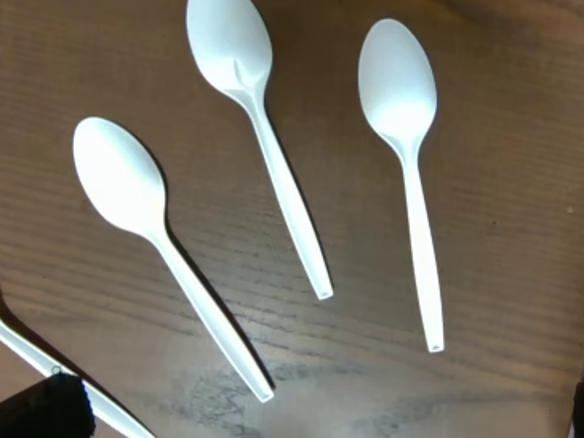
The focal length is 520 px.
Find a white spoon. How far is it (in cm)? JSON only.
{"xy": [394, 69], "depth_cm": 25.2}
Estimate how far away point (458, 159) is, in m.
0.263
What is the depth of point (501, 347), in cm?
27.4
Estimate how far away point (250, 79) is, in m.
0.251
